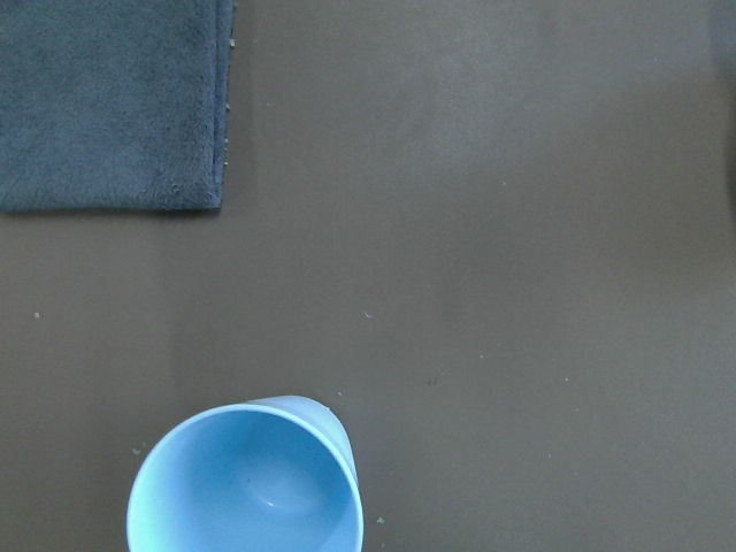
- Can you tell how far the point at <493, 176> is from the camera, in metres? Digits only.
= 0.259
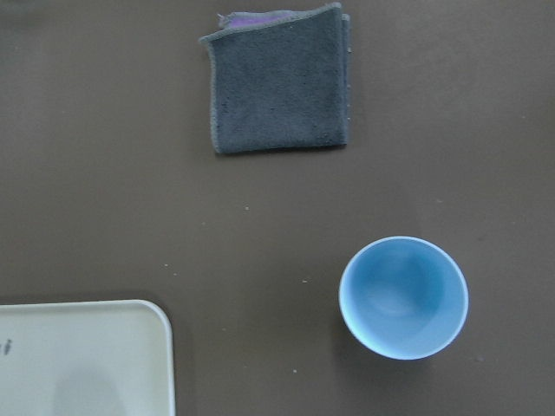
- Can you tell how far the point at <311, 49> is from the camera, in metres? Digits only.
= 0.353
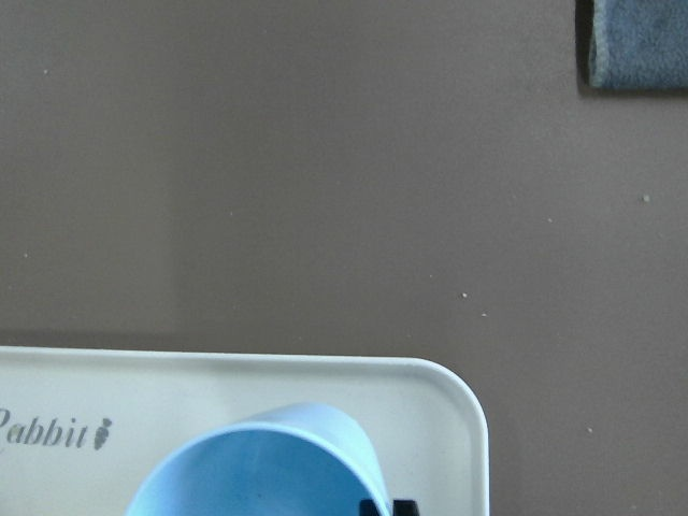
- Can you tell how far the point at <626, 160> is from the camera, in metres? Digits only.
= 0.237
